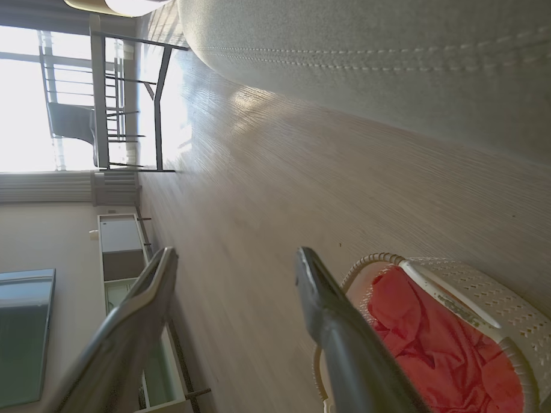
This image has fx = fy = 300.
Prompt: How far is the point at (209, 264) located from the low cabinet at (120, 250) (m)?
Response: 1.237 m

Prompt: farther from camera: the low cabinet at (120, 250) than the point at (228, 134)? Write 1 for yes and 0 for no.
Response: 1

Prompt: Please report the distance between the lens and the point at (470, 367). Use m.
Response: 0.369 m

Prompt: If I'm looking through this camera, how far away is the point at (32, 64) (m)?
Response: 2.948 m

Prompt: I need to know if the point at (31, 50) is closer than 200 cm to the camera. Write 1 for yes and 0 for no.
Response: 0

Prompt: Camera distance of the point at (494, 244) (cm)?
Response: 41.6 cm

